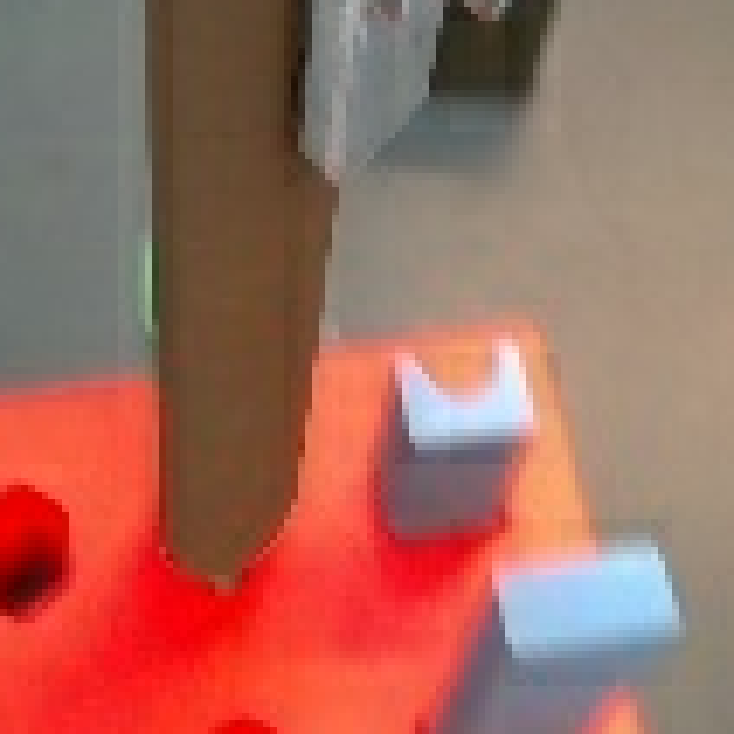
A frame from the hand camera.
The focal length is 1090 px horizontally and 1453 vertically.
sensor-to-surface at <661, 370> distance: 469 mm
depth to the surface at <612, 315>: 477 mm
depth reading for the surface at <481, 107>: 514 mm
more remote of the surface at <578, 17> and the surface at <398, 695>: the surface at <578, 17>
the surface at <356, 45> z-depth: 128 mm
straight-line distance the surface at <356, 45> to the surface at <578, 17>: 440 mm
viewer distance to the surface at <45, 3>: 508 mm
